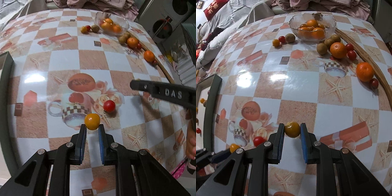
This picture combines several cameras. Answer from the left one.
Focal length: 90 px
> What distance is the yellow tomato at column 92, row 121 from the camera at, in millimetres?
~115 mm
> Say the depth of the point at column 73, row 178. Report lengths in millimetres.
~112 mm
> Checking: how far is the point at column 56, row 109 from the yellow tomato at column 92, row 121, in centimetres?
~7.2 cm
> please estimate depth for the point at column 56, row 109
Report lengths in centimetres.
~14.7 cm
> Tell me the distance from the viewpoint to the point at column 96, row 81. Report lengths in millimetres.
~185 mm
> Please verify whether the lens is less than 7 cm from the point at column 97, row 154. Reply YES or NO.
NO
